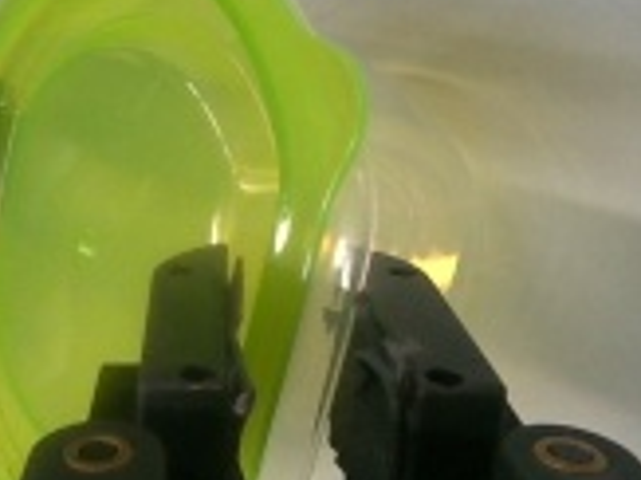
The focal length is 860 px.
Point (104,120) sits 13.6 cm from the camera.
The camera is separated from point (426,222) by 16.8 cm.
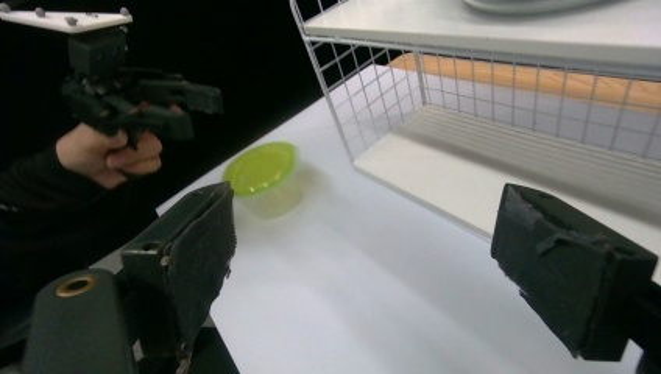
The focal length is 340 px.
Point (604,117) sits 38.2 cm from the camera.
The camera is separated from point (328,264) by 36.7 cm.
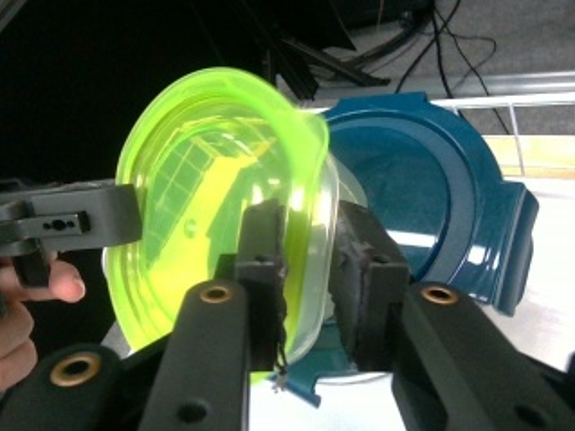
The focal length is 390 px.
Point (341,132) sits 21.4 cm from the camera.
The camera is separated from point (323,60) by 154.0 cm.
